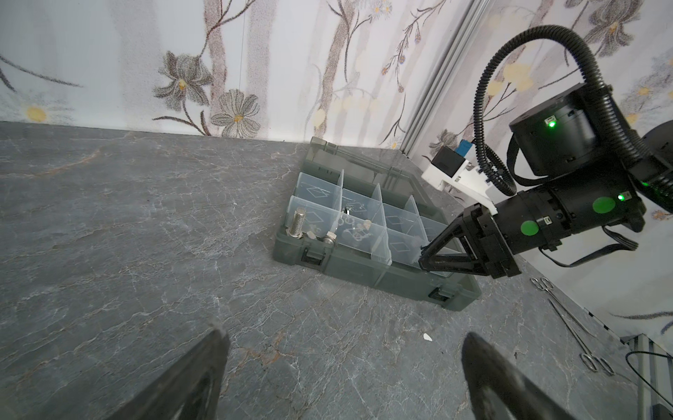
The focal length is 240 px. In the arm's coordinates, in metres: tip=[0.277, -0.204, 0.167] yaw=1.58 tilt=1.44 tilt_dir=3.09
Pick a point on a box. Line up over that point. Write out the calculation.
Box: at (349, 268)
Spot straight below the gripper: below the picture
Offset right in the picture ≈ 0.057 m
Offset up in the picture ≈ 0.154 m
Picture right, in the arm's axes = (cos(yaw), sin(yaw)) = (cos(1.58), sin(1.58)) = (-0.009, 1.000)
Picture up, in the arm's axes = (-sin(yaw), cos(yaw)) = (-1.000, -0.009)
Move = offset right × picture right + offset up × picture up = 0.057 × (-0.009, 1.000) + 0.154 × (-1.000, -0.009) = (-0.155, 0.056) m
Goal = tip + move = (0.277, -0.204) + (-0.155, 0.056) = (0.122, -0.148) m
Length of the move = √((-0.155)² + 0.056²) = 0.165 m
Already lined up (within 0.02 m)? 0.165 ≥ 0.02, so no
